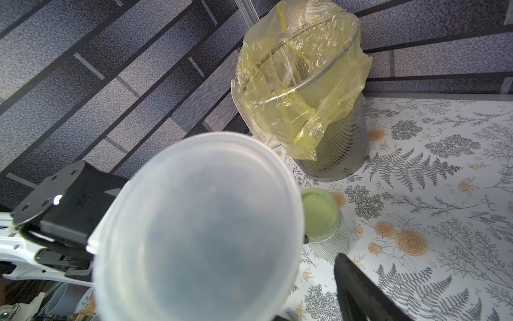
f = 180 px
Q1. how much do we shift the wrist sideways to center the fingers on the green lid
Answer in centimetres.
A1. right by 9.7

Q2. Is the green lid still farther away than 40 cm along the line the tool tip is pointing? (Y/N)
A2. N

